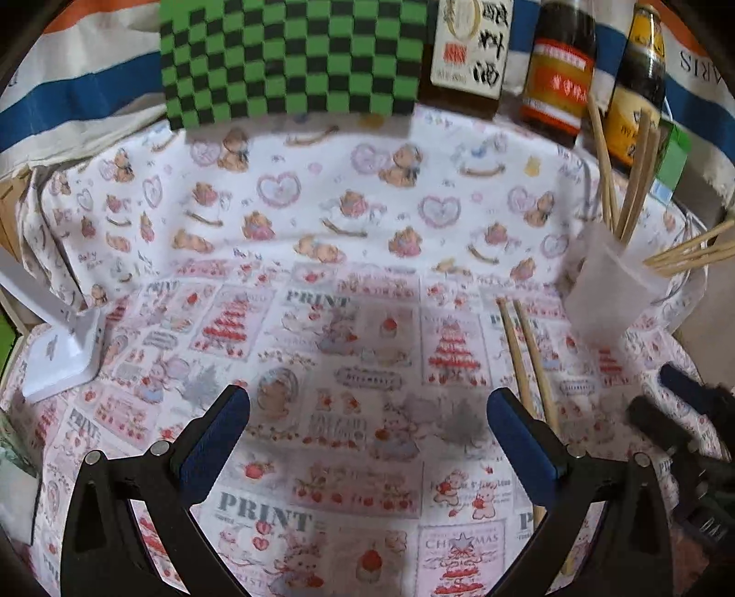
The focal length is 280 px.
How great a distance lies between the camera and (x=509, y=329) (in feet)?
0.720

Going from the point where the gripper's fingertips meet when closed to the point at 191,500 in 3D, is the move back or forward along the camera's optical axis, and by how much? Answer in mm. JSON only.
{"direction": "back", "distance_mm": 78}

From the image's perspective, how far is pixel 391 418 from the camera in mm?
163

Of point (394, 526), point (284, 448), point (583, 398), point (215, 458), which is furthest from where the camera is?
point (583, 398)

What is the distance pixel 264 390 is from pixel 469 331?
0.160 metres

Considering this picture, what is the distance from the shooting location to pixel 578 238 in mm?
224

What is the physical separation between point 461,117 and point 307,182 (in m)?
0.128

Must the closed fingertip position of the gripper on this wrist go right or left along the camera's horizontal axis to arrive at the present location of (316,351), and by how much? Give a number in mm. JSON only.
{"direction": "left", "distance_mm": 34}

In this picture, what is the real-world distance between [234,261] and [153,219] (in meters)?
0.099

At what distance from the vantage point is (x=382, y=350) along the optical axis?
7.82 inches

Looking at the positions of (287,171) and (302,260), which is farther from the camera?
(302,260)

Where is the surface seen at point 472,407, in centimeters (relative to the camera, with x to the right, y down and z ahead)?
(7.1, 6.6, 16.9)

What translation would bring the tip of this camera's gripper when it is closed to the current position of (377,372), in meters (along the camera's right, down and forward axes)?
(0.008, 0.009, 0.055)

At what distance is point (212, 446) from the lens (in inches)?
2.82

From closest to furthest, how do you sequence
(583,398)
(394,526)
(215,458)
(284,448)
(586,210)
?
(215,458)
(394,526)
(284,448)
(583,398)
(586,210)

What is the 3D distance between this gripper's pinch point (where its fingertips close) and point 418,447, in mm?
61

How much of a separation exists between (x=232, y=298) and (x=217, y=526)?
0.178 m

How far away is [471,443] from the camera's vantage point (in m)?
0.152

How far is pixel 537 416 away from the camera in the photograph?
0.163 m

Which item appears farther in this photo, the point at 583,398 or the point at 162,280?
the point at 162,280

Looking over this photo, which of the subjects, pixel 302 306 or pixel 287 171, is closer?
pixel 287 171

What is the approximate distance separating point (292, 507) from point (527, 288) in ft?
0.926

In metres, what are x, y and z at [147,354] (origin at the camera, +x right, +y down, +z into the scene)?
(-0.176, 0.039, 0.175)

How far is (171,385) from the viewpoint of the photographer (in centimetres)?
16.1

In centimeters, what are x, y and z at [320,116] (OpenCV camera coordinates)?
(-3.1, -13.1, 16.1)

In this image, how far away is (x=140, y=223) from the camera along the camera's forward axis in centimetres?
21.2

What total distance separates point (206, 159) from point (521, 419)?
0.257m
